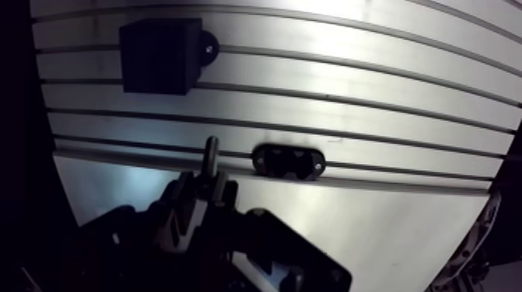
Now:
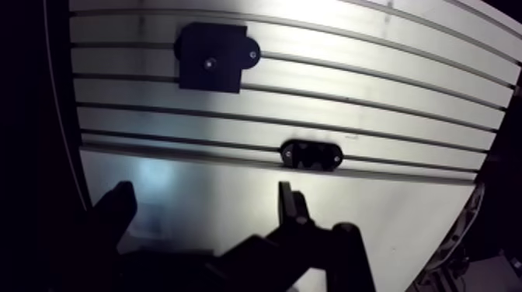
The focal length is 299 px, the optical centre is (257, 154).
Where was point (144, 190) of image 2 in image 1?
[117, 197]
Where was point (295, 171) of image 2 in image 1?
[269, 179]
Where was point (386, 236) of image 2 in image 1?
[384, 251]
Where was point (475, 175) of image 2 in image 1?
[489, 183]
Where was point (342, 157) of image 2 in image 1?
[324, 164]
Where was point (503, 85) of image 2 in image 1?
[519, 75]
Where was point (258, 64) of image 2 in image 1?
[216, 59]
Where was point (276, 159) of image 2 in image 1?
[247, 166]
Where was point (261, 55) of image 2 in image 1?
[220, 50]
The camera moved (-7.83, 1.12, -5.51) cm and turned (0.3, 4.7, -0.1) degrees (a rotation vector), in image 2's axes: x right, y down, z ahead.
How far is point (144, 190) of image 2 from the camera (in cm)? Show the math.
Match in image 1: (117, 197)
Lens distortion: too large to triangulate
Depth ≈ 49.9 cm
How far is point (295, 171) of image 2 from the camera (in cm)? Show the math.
Match in image 1: (269, 179)
Lens distortion: small
Corrected for the turn = (269, 179) rotated by (-0.3, -4.7, 0.1) degrees = (244, 181)
Shift in x = 244 - 295 = -51 px
Pixels from centre = 244 - 257 = -13 px
Depth = (focal length · move right - pixels from centre · move ahead) / shift = (299 · (-7.83) - (-13) · (-5.51)) / (-51) = (-2341.17 - 71.63) / (-51) = -2412.8 / (-51) = 47.3 cm
